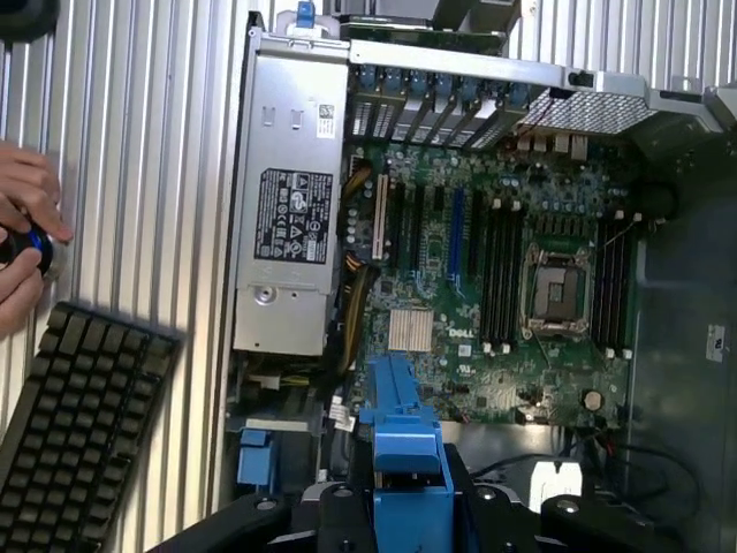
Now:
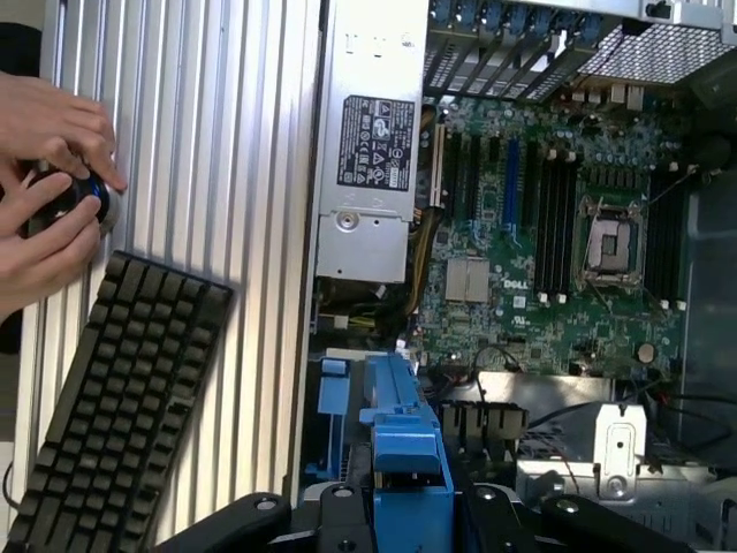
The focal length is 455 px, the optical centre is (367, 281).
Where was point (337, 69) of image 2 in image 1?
[254, 142]
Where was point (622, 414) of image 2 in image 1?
[557, 471]
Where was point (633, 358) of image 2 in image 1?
[581, 406]
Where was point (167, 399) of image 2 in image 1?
[110, 450]
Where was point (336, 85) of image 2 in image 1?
[253, 159]
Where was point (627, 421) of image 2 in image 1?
[562, 477]
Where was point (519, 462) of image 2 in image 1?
hidden
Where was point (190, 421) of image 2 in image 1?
[135, 470]
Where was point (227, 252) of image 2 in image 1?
[173, 301]
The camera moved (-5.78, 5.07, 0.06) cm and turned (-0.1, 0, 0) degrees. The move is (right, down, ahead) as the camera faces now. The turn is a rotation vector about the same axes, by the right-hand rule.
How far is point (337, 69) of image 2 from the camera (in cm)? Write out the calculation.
Match in image 1: (254, 142)
Lens distortion: small
Without the rotation = (254, 142) rotated by (0.1, 0, 0) degrees = (254, 141)
Shift in x = 254 - 337 = -83 px
Pixels from centre = 254 - 367 = -113 px
Depth = (focal length * move right - pixels from centre * move ahead) / shift = (455 * (-5.78) - (-113) * 0.06) / (-83) = (-2629.9 - (-6.78)) / (-83) = -2623.12 / (-83) = 31.6 cm
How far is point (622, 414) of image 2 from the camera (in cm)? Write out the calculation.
Match in image 1: (557, 471)
Lens distortion: small
Without the rotation = (557, 471) rotated by (0.1, 0, 0) degrees = (557, 470)
Shift in x = 557 - 622 = -65 px
Pixels from centre = 557 - 367 = 190 px
Depth = (focal length * move right - pixels from centre * move ahead) / shift = (455 * (-5.78) - 190 * 0.06) / (-65) = (-2629.9 - 11.4) / (-65) = -2641.3 / (-65) = 40.6 cm
